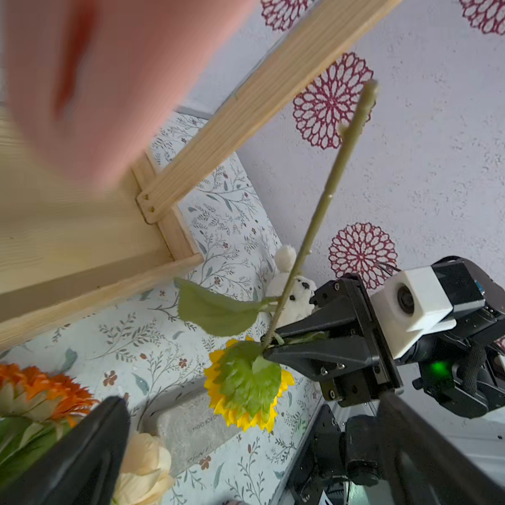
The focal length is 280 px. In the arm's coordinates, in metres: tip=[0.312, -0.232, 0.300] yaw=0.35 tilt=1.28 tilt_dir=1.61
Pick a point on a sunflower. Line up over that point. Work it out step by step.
Sunflower: pixel (247, 385)
Going straight down, the gripper lands at: (23, 462)
Gap right in the image ~ 0.104 m
Gap up in the image ~ 0.048 m
Image right, in the arm's axes = (cos(yaw), sin(yaw)) = (cos(0.35), sin(0.35)) = (0.939, 0.343)
Image up, in the arm's axes = (-sin(yaw), cos(yaw)) = (-0.343, 0.939)
Move = gap right * image right + gap up * image up = 0.104 * (0.939, 0.343) + 0.048 * (-0.343, 0.939) = (0.081, 0.081) m
Goal = tip + move = (0.312, -0.232) + (0.081, 0.081) = (0.393, -0.151) m
Distance to move = sqrt(0.081**2 + 0.081**2) = 0.115 m
Lined up already (within 0.02 m)? 0.115 >= 0.02, so no
